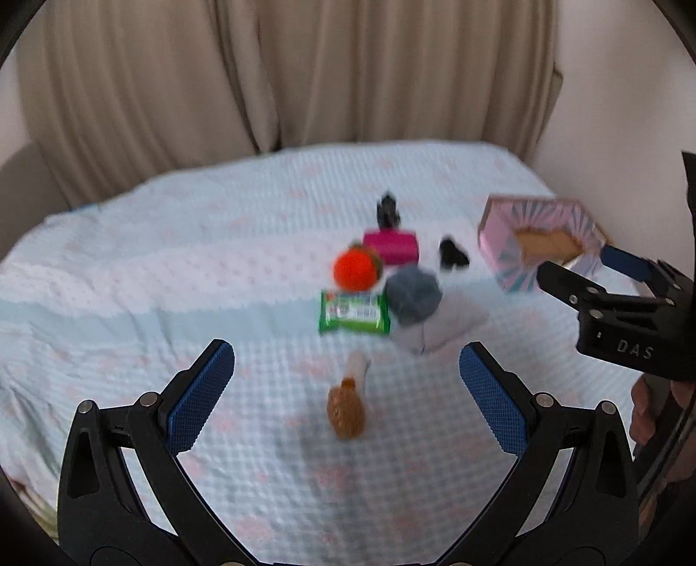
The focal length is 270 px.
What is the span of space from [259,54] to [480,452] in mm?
993

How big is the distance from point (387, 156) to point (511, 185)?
17.65 inches

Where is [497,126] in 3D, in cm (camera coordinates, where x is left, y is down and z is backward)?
(-62.0, -60.5, -86.8)

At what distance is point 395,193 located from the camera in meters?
0.71

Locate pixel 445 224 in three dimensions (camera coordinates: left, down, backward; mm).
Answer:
(-248, -121, -644)

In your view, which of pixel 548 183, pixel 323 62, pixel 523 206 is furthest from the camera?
pixel 548 183

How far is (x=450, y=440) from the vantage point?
313 millimetres

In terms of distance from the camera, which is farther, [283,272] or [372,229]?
[372,229]

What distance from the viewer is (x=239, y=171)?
2.473 feet

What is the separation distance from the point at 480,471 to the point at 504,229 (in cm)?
42.8

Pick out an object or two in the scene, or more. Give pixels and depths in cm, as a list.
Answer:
- brown toy drumstick (348, 403): 30.2 cm
- green packet (353, 311): 42.3 cm
- orange pompom (355, 270): 44.9 cm
- magenta block (390, 247): 50.9 cm
- light blue checked cover (174, 270): 52.3 cm
- pale cloth (453, 328): 44.8 cm

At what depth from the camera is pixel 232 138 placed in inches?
27.17

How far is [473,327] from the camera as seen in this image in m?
0.45

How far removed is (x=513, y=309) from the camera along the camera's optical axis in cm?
46.9

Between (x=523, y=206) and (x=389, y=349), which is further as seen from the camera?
(x=523, y=206)

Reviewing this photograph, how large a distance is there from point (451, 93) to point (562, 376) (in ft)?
2.92

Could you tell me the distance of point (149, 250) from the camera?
1.862 feet

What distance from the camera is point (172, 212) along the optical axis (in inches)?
26.41
